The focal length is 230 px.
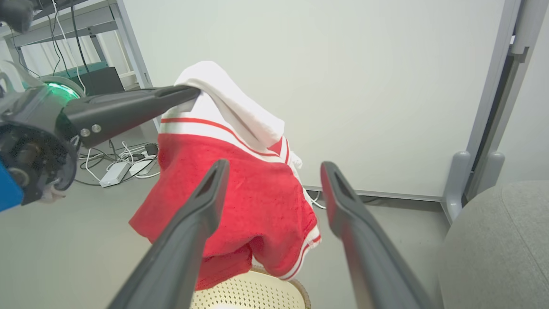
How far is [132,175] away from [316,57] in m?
1.088

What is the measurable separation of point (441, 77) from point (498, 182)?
1.169ft

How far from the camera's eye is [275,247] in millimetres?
162

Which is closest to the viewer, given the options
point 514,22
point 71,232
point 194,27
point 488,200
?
point 488,200

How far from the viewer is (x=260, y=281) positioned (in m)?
0.499

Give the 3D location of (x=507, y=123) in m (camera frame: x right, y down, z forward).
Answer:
(0.571, -0.076, 0.541)

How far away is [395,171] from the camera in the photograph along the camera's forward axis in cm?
69.8

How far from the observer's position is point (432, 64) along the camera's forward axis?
20.86 inches

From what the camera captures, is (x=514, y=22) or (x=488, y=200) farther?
(x=514, y=22)

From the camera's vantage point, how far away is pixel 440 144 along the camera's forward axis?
2.023 ft

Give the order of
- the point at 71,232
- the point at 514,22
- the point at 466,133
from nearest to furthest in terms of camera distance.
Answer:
the point at 514,22, the point at 466,133, the point at 71,232

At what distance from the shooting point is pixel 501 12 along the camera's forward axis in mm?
442

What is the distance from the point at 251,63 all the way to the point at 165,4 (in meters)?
0.294

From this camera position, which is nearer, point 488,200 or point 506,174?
point 488,200

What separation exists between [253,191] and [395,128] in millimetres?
592

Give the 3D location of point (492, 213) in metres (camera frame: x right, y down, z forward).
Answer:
(0.328, 0.089, 0.333)

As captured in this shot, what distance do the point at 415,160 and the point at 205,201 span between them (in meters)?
0.723

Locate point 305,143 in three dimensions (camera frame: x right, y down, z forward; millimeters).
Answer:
(99, -36, 740)

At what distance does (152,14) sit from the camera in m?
0.673

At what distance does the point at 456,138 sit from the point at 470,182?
159 millimetres

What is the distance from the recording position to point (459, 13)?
1.530 feet

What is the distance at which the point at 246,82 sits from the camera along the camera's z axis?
69.4 cm

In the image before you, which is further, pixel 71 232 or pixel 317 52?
pixel 71 232
